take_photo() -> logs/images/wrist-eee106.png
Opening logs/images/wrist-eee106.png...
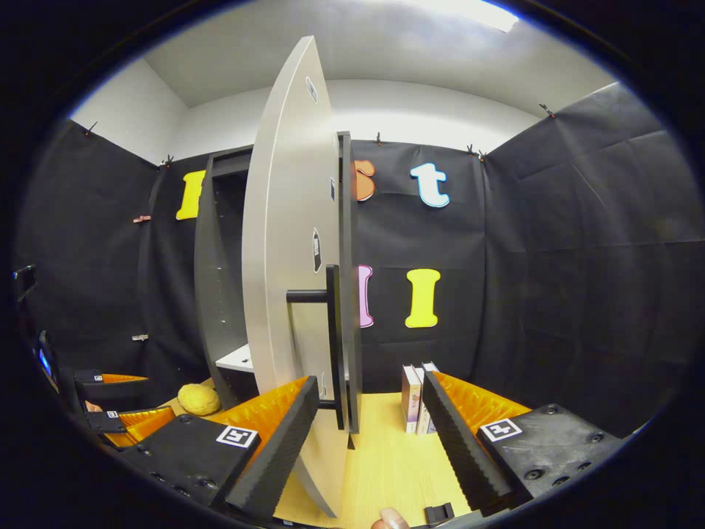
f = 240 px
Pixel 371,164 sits 102.9 centimetres from the camera.
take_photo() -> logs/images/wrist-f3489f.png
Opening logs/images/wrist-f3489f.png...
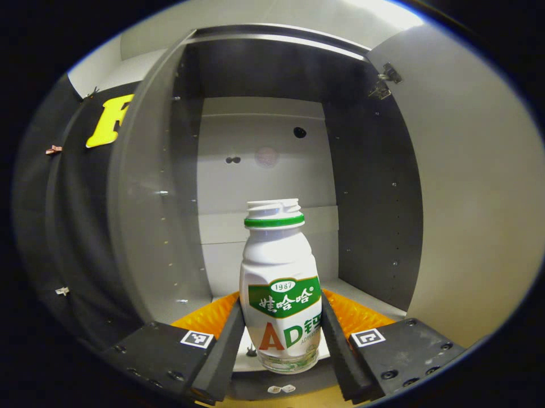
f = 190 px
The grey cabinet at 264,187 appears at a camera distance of 44.6 centimetres.
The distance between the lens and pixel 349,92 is 33.1 centimetres.
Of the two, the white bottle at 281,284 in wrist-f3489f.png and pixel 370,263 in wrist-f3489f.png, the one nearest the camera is the white bottle at 281,284 in wrist-f3489f.png.
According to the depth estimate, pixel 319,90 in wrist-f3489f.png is 39.9 centimetres from the camera.
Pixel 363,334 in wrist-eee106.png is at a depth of 99.4 centimetres.
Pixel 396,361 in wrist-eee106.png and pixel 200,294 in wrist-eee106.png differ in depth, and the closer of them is pixel 200,294 in wrist-eee106.png.
